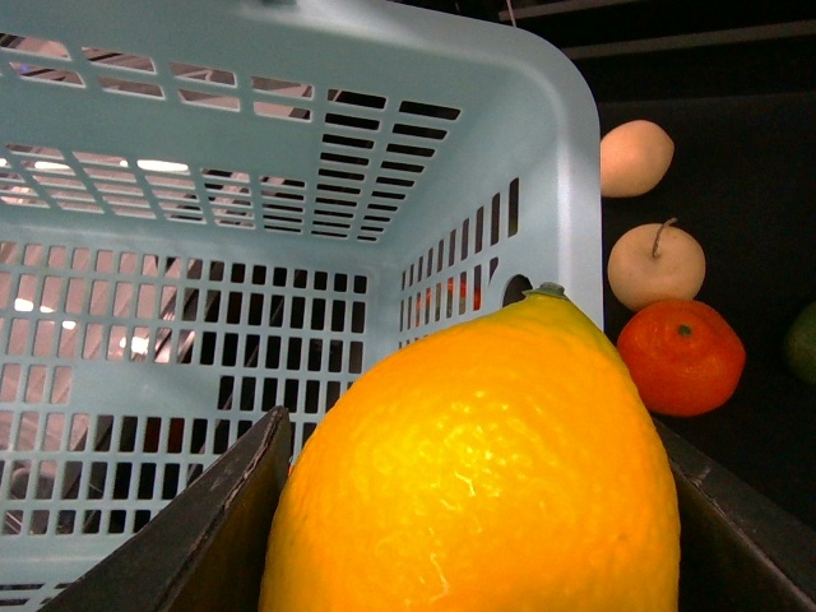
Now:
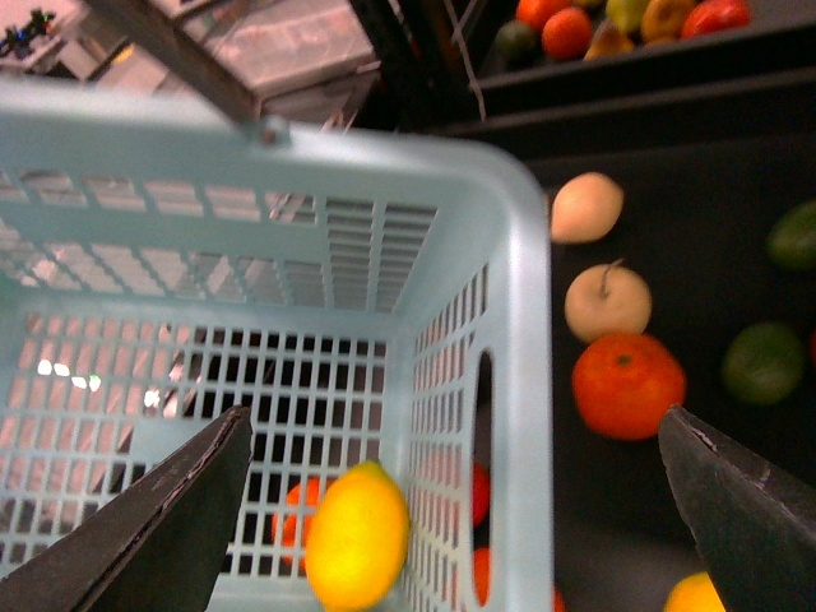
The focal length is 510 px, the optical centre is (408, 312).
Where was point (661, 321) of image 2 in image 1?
[710, 290]
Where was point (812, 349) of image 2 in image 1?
out of view
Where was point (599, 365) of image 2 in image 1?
[654, 333]
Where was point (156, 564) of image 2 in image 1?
on the gripper
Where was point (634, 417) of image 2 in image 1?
[688, 394]
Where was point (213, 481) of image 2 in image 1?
on the gripper
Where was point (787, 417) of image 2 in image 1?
out of view
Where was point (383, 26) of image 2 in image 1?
out of view
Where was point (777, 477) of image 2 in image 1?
on the gripper
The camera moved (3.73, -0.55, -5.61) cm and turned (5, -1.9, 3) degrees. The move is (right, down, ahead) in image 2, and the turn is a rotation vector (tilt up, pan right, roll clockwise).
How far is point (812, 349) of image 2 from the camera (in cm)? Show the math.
Same point in image 1: out of view, so can't triangulate
Estimated depth ≈ 42.8 cm
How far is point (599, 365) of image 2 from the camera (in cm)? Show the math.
Same point in image 1: (654, 333)
Lens distortion: small
Corrected for the turn = (654, 333) rotated by (-5, 1.9, -3) degrees = (679, 365)
Shift in x = 679 - 599 = 80 px
Pixels from centre = 679 - 408 = 271 px
Depth = (focal length × move right - pixels from centre × move ahead) / shift = (510 × 3.73 - 271 × (-5.61)) / 80 = (1902.3 - (-1520.31)) / 80 = 3422.61 / 80 = 42.8 cm
